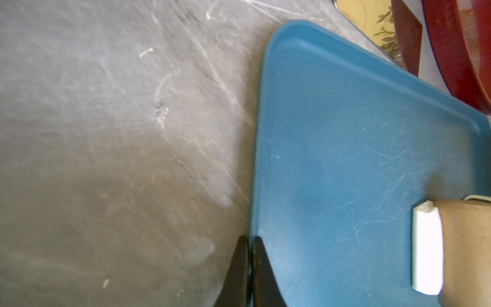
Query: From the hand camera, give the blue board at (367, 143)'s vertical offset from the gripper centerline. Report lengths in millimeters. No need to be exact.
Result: Up: 28 mm
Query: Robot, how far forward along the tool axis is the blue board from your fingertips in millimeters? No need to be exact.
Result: 66 mm
